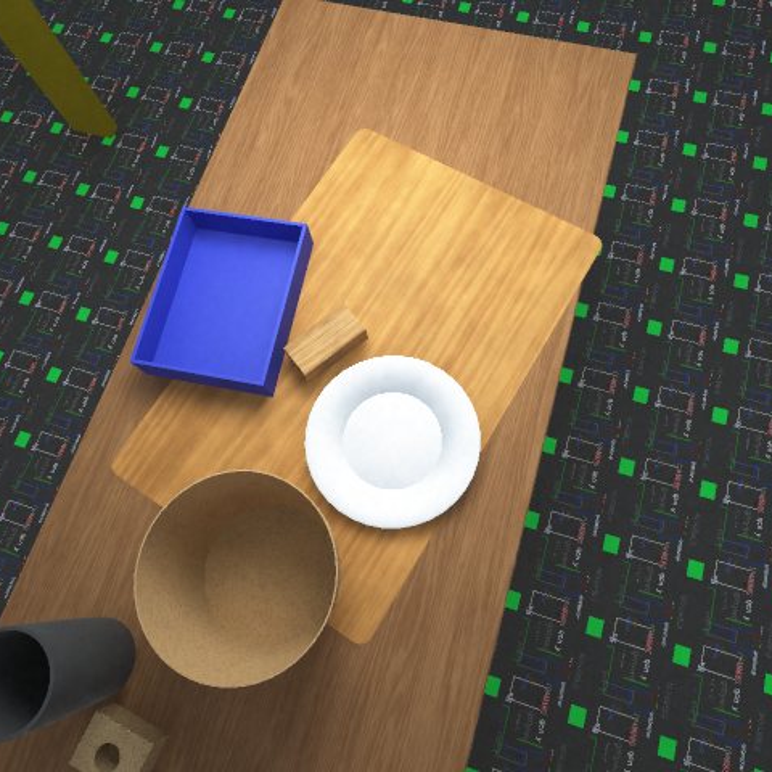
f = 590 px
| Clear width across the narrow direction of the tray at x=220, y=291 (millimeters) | 168 |
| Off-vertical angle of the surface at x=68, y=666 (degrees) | 0 |
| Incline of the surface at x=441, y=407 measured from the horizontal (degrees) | 17 |
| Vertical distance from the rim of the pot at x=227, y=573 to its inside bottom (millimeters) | 138 |
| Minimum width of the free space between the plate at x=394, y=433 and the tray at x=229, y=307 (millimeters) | 58 |
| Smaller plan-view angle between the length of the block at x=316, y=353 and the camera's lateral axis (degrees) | 38 |
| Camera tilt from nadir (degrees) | 18 |
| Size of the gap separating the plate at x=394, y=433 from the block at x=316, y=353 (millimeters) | 20 |
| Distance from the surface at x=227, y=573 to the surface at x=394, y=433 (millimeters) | 261 |
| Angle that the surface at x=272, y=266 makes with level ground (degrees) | 0 |
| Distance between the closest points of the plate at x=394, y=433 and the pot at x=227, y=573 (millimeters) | 22 |
